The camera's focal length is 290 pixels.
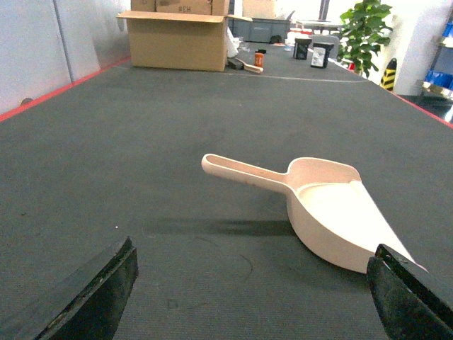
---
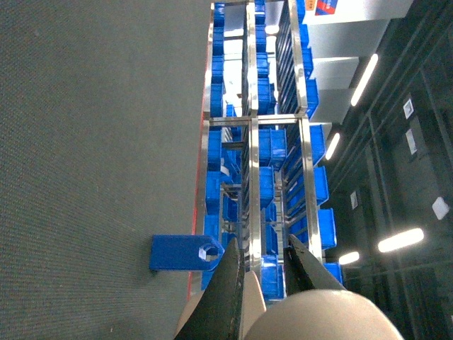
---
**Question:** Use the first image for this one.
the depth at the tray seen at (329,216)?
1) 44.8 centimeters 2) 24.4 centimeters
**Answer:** 1

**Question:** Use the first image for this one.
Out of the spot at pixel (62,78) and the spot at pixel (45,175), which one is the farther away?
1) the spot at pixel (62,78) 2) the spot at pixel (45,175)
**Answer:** 1

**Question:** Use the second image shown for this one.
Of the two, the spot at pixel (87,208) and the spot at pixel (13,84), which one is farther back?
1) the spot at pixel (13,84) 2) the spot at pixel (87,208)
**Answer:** 2

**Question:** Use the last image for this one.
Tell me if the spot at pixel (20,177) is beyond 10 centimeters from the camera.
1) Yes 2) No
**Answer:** 1

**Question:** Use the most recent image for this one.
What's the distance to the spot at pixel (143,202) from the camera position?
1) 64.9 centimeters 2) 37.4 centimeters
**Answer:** 2

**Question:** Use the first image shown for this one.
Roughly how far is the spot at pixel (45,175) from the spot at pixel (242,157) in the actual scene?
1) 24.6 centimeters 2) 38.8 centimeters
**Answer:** 2

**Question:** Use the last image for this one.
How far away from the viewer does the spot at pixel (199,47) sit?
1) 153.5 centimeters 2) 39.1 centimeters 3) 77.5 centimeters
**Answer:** 3

